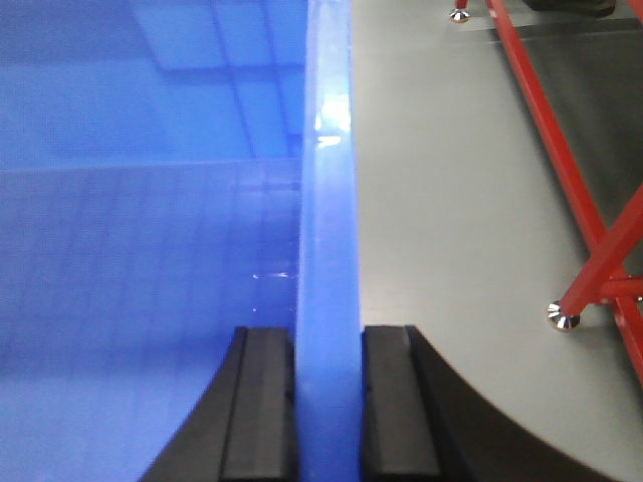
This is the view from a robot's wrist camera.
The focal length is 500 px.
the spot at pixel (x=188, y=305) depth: 29.9cm.
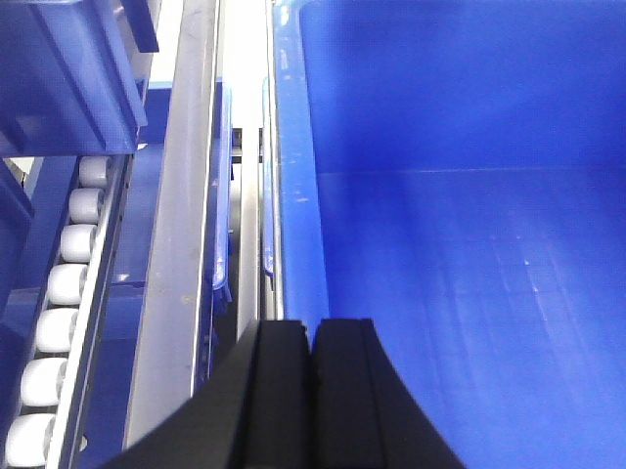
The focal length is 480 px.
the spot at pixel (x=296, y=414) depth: 8.5cm.
